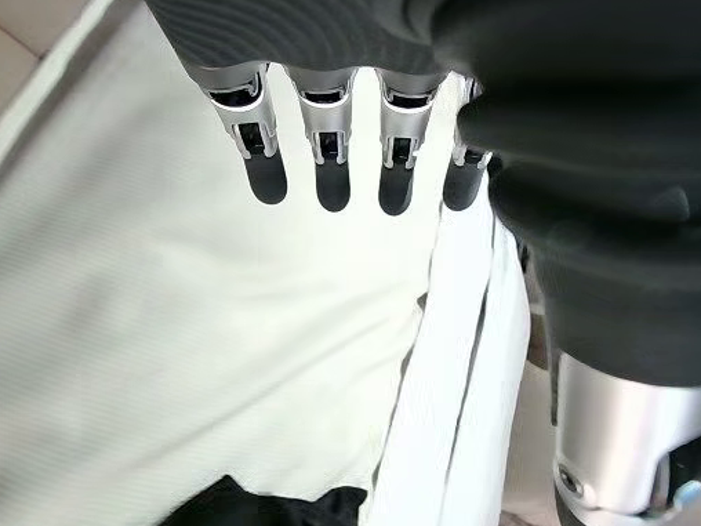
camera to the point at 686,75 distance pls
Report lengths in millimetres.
Around 45mm.
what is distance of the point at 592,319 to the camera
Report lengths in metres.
Around 0.062m.
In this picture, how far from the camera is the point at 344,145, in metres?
Around 0.165m.
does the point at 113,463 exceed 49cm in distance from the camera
Nope.
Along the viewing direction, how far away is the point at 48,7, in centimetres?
Around 37.5cm.
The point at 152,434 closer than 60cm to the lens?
Yep.
